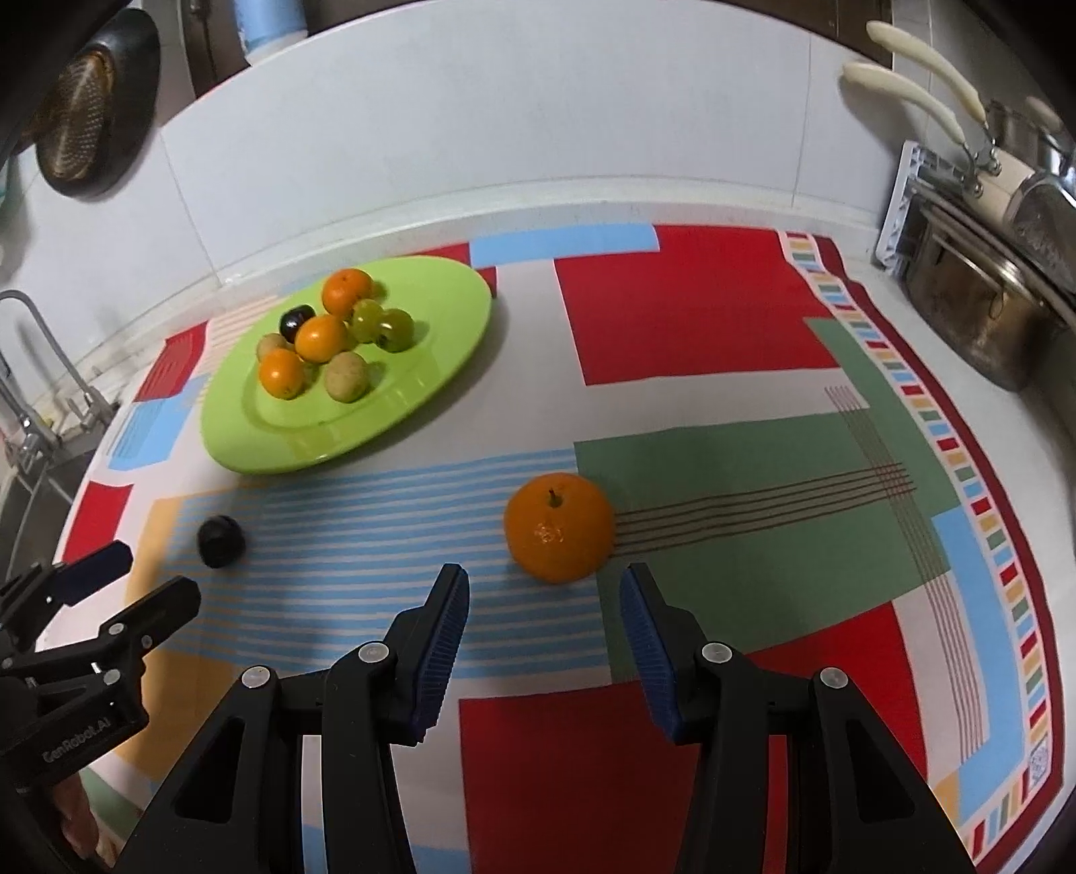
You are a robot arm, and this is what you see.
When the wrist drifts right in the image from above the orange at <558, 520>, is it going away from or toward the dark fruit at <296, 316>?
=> Away from.
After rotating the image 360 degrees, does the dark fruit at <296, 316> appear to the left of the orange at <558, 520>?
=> Yes.
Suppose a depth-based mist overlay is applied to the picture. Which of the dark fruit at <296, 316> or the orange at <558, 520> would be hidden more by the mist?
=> The dark fruit.
